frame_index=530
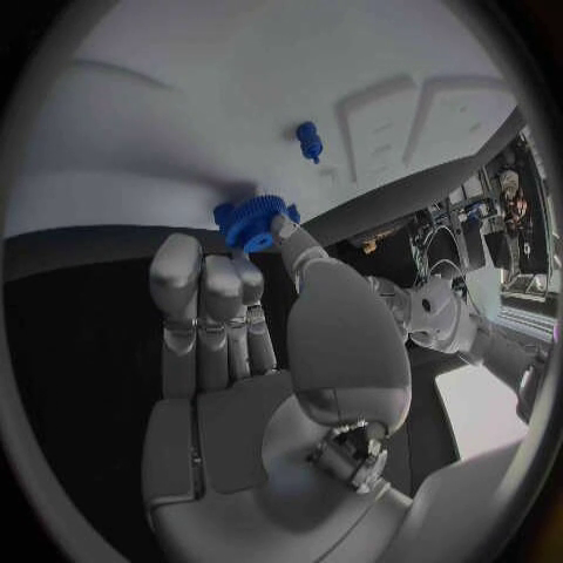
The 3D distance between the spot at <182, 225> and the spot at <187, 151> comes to 3 inches.
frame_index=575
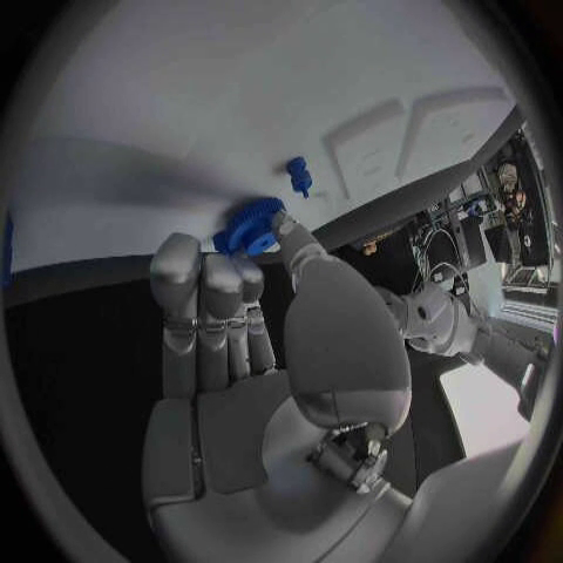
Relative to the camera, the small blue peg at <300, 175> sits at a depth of 4 inches.
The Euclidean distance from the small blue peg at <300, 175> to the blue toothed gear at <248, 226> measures 2 inches.
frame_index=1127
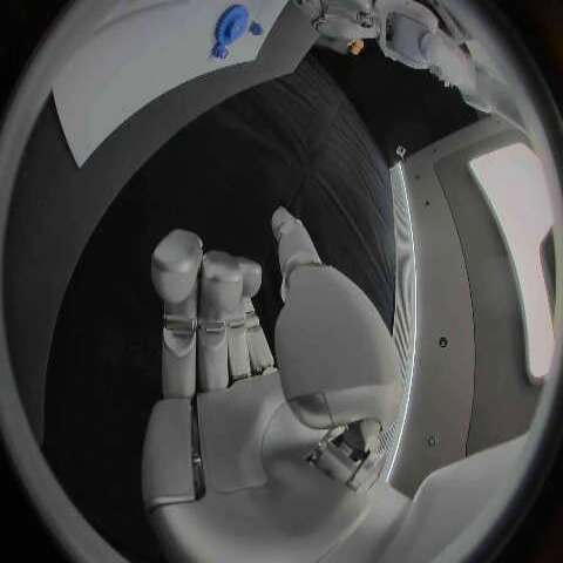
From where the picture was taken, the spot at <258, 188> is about 27 inches away.
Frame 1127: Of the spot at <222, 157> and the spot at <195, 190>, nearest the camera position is the spot at <195, 190>.
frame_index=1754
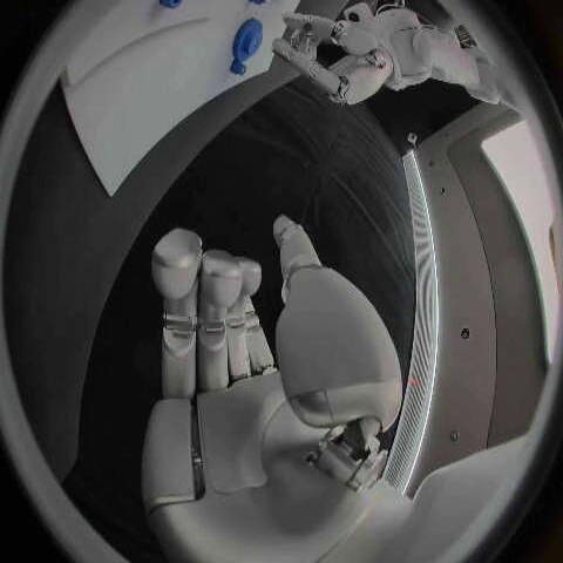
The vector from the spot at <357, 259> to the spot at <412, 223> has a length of 50 inches.
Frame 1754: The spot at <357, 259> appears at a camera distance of 33 inches.
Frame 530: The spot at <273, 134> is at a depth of 3 inches.
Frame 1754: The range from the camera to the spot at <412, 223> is 54 inches.
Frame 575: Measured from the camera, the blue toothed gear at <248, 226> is 5 inches away.
